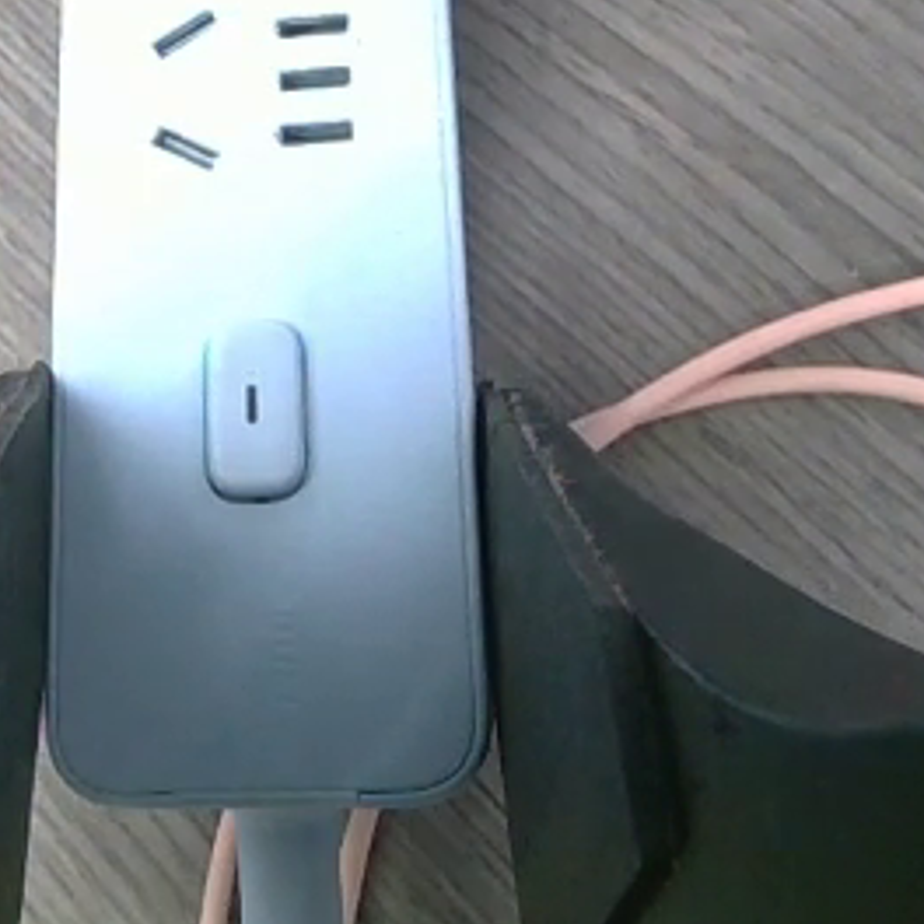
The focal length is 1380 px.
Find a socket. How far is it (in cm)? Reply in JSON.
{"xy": [271, 596], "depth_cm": 13.1}
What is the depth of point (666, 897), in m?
0.07
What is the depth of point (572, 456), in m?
0.12
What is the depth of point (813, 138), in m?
0.16
